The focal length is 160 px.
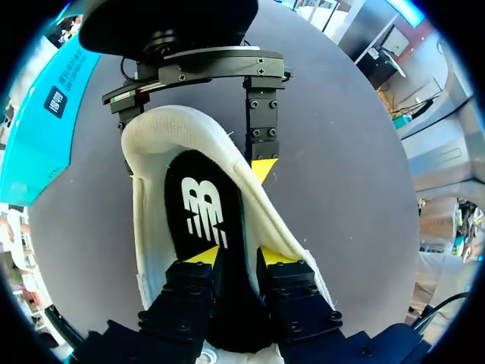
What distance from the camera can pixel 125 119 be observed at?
3.37 inches

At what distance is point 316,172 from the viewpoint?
0.177 metres

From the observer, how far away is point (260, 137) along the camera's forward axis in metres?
0.107

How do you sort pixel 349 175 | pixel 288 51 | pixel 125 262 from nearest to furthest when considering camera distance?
pixel 125 262
pixel 349 175
pixel 288 51

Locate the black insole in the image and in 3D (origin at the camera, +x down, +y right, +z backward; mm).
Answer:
(201, 205), at (15, -31, -120)

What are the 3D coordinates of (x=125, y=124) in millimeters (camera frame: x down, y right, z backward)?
(-44, -83, -87)

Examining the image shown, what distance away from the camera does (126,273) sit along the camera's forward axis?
13.8 centimetres

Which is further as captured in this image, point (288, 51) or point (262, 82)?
point (288, 51)

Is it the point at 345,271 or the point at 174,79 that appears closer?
the point at 174,79

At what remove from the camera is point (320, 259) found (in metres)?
0.161

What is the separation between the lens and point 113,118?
0.167 m

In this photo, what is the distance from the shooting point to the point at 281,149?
0.583 feet

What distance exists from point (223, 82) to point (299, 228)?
20.9 centimetres

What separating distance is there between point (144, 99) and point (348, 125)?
26.3cm

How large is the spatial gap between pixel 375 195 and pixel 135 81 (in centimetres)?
30.8

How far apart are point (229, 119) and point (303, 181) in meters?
0.113

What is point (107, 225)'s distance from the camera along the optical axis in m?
0.145

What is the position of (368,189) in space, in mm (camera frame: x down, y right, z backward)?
(5, 189, -182)
